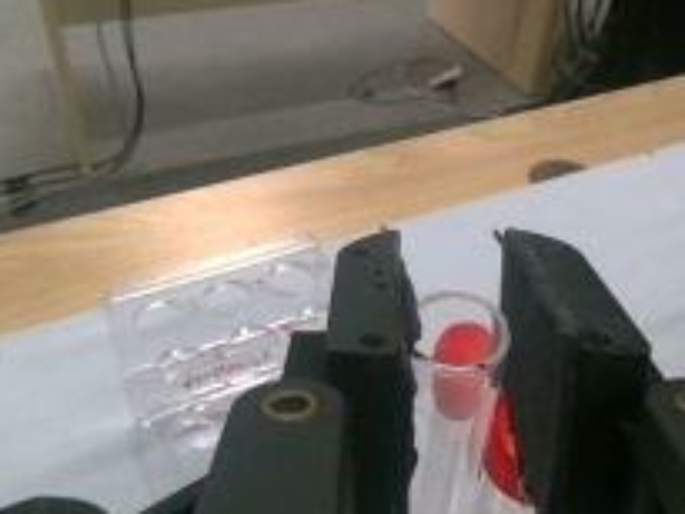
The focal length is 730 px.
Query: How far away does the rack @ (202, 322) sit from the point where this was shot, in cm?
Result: 24.0 cm
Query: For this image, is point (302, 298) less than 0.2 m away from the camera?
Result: No
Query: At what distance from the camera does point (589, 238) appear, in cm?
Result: 39.4 cm
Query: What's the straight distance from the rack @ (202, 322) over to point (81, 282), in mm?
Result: 168 mm
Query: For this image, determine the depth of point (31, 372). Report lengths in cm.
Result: 31.1 cm
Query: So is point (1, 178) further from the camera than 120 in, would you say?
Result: No
